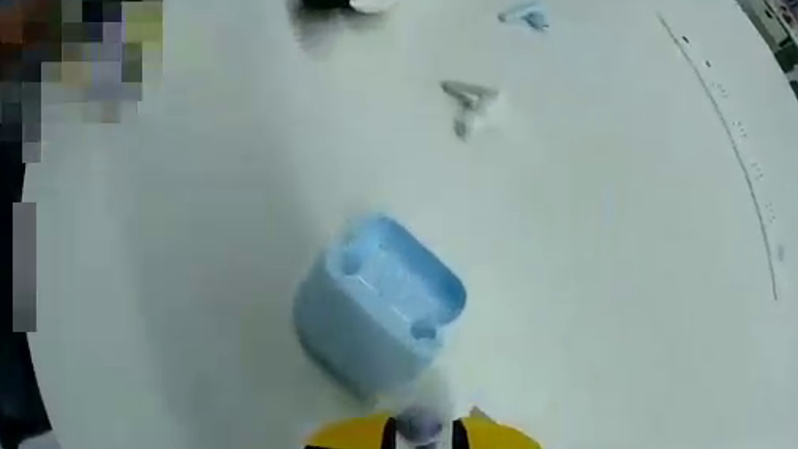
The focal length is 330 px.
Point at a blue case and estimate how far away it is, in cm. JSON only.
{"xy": [376, 301], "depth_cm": 10.1}
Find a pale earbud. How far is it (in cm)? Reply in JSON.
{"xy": [424, 432], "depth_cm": 11.7}
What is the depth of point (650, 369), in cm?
14.5
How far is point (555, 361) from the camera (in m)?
0.137
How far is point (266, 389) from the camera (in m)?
0.118
